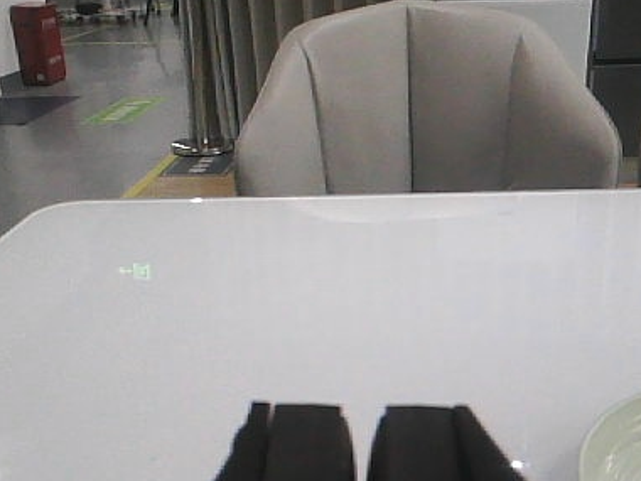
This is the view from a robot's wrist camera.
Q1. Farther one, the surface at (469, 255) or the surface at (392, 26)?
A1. The surface at (392, 26)

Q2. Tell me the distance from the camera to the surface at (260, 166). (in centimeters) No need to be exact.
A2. ~102 cm

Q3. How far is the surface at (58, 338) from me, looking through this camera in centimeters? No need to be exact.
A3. ~59 cm

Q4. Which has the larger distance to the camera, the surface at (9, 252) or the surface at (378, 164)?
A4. The surface at (378, 164)

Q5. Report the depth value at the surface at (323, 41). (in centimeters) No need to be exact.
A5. ~110 cm

